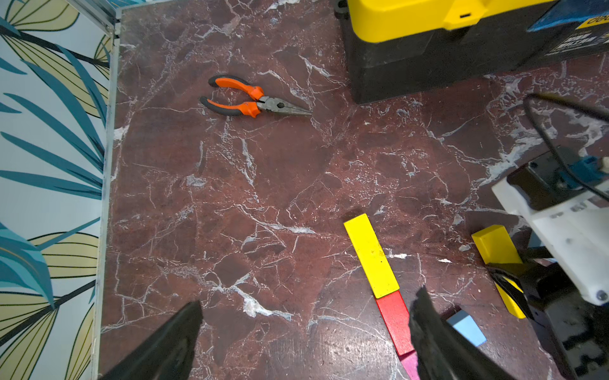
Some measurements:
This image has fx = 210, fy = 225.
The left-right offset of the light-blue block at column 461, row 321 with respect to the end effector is 17.5 centimeters right.
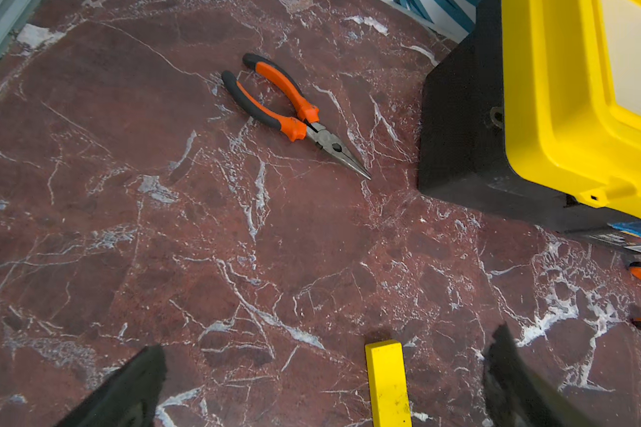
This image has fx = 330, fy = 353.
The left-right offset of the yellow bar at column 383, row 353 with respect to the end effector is 5.2 centimeters right.
